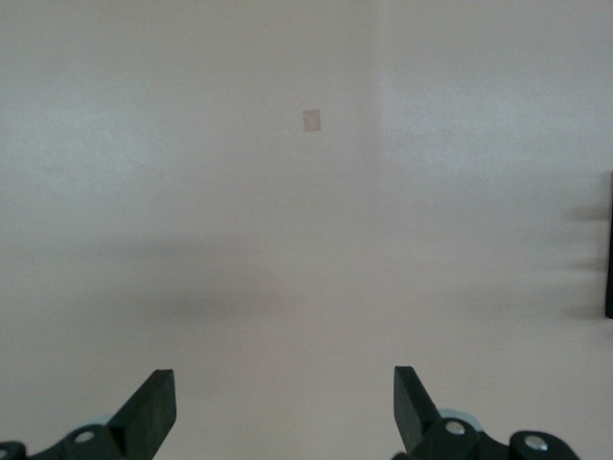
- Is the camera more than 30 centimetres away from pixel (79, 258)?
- yes
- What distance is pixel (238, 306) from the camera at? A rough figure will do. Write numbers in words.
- fifty-seven centimetres
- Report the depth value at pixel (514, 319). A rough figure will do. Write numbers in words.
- fifty-seven centimetres
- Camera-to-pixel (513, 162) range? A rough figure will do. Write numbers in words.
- fifty-three centimetres
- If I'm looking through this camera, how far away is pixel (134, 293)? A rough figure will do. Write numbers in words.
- fifty-six centimetres
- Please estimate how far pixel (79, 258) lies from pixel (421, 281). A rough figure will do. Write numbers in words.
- fifty-two centimetres
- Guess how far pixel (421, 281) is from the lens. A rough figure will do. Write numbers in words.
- fifty-six centimetres
